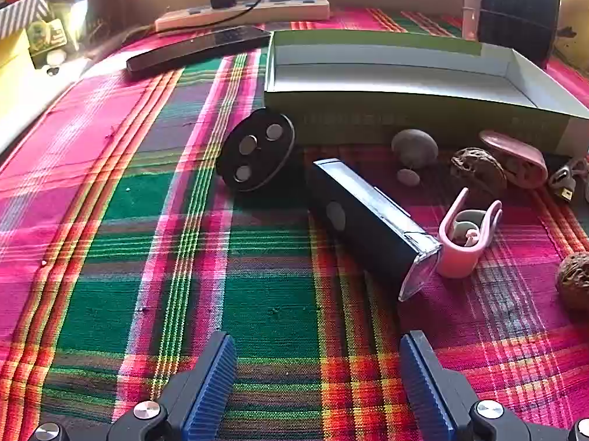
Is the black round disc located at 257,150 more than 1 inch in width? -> Yep.
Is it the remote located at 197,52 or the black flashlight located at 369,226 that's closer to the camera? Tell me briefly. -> The black flashlight, by the look of it.
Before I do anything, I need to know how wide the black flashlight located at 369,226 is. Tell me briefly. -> The black flashlight located at 369,226: about 1.0 inches.
